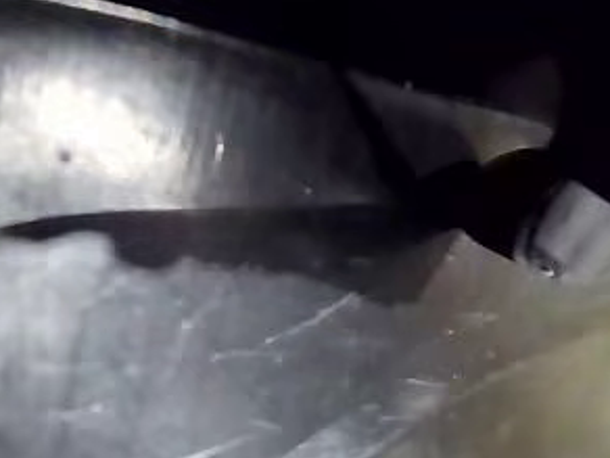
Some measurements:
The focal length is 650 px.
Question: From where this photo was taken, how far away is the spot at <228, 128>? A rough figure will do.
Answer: 93 millimetres.

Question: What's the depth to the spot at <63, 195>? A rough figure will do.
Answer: 81 millimetres.

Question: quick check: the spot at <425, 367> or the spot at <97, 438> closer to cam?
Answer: The spot at <97, 438>.

